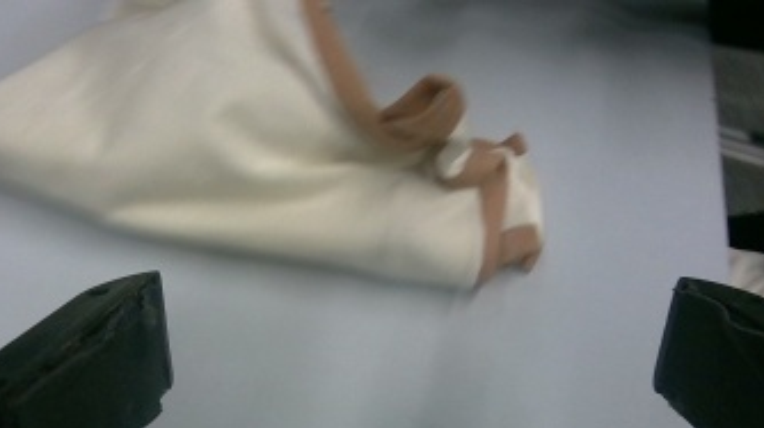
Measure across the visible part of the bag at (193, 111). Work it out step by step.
Actual span ~ 22.3 cm
Edge pixels: (5, 79), (530, 170)
Apparent span = sqrt((530 - 5)**2 + (170 - 79)**2) = 533 px
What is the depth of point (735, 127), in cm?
116.8
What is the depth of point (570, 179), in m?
0.230
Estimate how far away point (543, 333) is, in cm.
18.5
